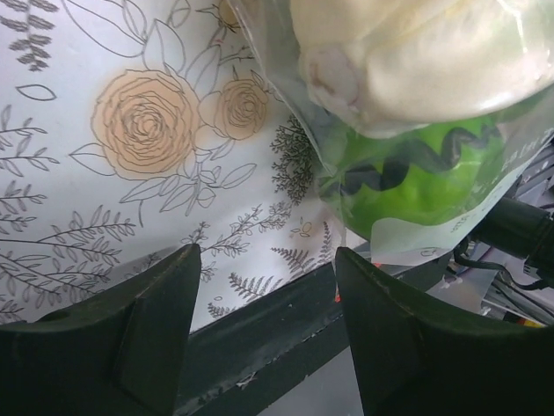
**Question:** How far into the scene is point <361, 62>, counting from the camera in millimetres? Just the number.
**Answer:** 86

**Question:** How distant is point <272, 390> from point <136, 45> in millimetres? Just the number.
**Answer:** 254

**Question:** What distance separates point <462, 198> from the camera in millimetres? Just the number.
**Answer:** 136

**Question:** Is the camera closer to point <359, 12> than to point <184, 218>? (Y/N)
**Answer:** Y

